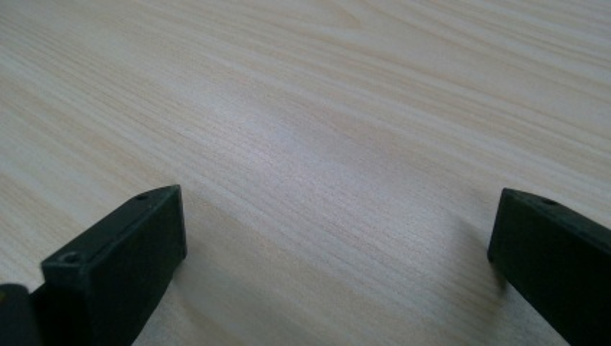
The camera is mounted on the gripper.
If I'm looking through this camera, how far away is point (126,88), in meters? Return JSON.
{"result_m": 0.130}

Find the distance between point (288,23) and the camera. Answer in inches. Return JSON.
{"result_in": 5.7}

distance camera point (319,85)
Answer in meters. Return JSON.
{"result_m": 0.130}

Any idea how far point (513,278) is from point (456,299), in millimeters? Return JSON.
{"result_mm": 21}

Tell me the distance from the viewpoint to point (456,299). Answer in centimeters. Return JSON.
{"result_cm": 9.4}

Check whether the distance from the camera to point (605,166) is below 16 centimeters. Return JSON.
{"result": true}

